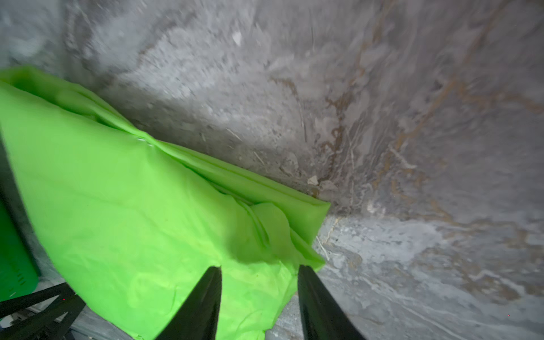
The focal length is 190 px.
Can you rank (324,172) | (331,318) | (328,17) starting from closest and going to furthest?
(331,318), (328,17), (324,172)

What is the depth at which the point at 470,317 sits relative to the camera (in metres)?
0.113

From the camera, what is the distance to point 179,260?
5.17 inches

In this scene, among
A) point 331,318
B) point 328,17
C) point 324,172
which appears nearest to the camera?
point 331,318

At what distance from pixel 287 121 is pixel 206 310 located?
0.093 m

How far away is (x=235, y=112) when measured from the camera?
0.117 meters

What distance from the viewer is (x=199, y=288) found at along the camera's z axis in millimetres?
79

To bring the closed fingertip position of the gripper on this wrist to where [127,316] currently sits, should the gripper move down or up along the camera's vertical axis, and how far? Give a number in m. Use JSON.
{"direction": "down", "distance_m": 0.074}

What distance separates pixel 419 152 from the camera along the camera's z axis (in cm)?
9.5

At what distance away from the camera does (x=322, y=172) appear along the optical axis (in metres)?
0.113

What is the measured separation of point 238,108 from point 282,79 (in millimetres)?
30

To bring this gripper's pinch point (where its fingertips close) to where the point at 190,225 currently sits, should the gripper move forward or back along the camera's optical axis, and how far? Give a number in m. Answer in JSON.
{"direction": "forward", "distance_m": 0.022}

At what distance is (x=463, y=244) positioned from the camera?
0.102m

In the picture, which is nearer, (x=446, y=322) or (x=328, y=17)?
(x=328, y=17)

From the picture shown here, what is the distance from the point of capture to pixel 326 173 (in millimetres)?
112

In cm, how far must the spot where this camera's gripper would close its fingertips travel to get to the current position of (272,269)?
1.5

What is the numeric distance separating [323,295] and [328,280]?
6.8 centimetres

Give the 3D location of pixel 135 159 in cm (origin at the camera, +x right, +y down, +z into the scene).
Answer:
(-7.9, -0.5, 11.6)

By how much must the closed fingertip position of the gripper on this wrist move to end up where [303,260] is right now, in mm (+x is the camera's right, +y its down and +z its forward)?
(22, 0, 16)

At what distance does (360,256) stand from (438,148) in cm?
7.2

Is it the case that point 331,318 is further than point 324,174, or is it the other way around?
point 324,174

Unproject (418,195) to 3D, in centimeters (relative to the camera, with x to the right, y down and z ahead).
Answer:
(8.2, 1.3, 10.1)

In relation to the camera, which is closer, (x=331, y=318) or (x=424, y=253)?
(x=331, y=318)

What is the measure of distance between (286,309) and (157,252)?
0.109 meters

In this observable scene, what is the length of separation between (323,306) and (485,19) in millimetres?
122

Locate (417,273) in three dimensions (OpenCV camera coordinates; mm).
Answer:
(93, 59, 114)

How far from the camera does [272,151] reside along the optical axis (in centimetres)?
11.8
